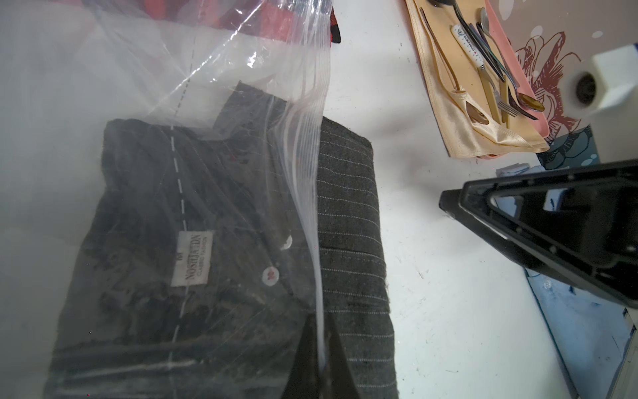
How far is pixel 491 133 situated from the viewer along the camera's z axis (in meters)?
0.337

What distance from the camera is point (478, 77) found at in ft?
1.297

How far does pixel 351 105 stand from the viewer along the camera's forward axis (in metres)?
0.261

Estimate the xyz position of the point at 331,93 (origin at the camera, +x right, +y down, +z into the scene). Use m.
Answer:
(0.016, -0.108, 0.253)

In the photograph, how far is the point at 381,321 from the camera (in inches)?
6.06

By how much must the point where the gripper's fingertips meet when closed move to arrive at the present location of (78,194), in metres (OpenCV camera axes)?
(-0.146, -0.051, 0.040)

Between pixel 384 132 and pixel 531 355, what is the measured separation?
32.2cm

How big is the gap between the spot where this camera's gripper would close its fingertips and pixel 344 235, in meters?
0.077

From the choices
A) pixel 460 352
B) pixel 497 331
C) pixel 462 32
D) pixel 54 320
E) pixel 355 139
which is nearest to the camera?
pixel 54 320

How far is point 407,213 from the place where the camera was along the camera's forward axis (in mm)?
255

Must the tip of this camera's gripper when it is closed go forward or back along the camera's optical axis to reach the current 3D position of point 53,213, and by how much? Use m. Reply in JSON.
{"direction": "forward", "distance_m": 0.036}

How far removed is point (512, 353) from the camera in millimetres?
268

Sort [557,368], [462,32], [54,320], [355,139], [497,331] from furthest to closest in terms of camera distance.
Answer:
[462,32]
[557,368]
[497,331]
[355,139]
[54,320]

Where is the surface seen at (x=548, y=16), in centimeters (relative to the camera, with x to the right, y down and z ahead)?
(42.7, -31.0, 41.2)

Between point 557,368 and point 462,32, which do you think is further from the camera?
point 462,32

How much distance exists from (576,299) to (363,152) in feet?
1.240

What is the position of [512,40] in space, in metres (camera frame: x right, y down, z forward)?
(0.404, -0.301, 0.461)

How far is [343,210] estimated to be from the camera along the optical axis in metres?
0.174

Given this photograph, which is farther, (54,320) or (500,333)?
(500,333)

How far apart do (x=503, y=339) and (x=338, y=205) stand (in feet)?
0.906

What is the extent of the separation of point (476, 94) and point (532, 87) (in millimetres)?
193

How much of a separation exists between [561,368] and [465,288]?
0.189 meters

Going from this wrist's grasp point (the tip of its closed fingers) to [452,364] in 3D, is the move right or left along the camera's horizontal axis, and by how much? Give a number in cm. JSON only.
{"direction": "right", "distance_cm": 13.8}

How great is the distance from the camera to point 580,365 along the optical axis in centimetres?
29.1

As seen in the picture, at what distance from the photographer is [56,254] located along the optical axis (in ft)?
0.424

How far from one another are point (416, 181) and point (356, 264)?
15.9 cm

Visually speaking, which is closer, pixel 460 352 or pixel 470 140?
pixel 460 352
